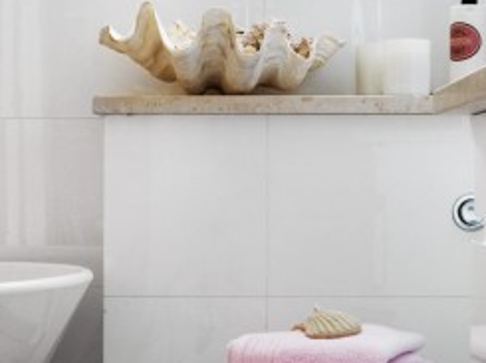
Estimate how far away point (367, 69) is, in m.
2.29
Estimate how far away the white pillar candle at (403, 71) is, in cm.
225.0
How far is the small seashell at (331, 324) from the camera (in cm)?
194.2
